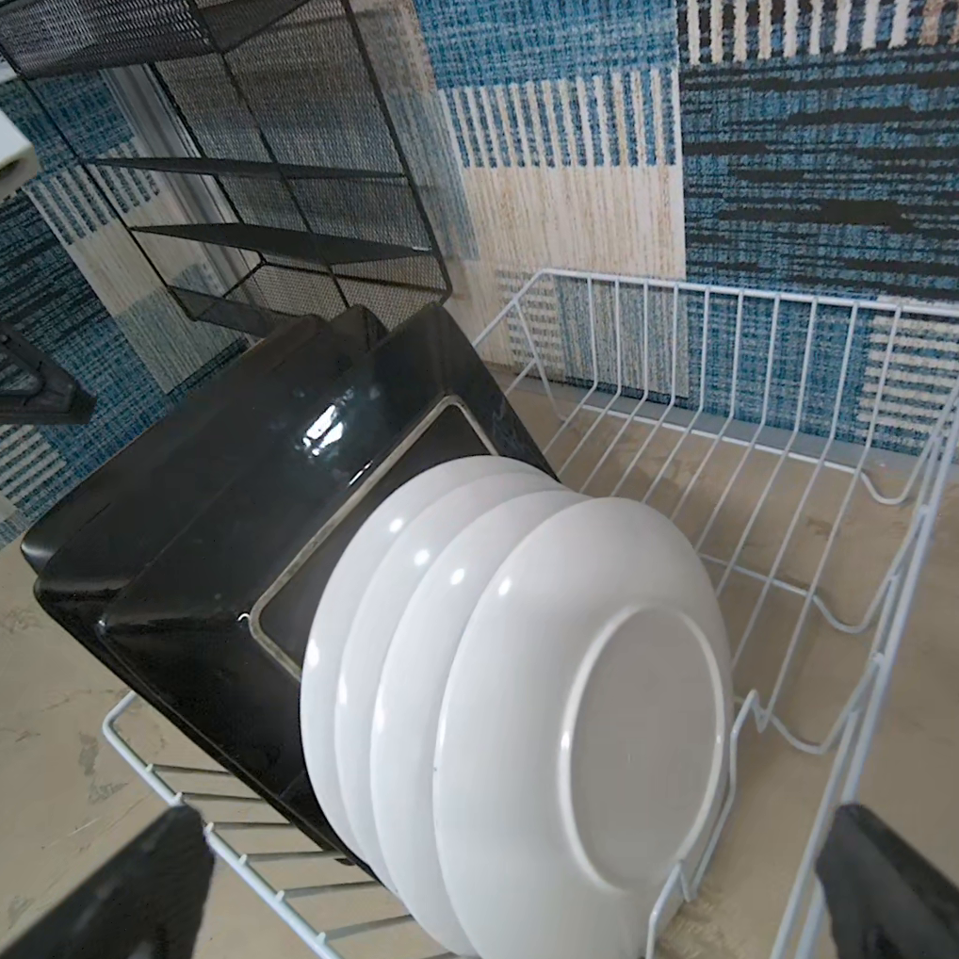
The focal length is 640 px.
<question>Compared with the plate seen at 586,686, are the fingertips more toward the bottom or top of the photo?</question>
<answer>bottom</answer>
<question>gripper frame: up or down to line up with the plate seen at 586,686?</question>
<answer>down</answer>
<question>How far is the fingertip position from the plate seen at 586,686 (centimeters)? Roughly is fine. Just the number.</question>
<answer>16</answer>
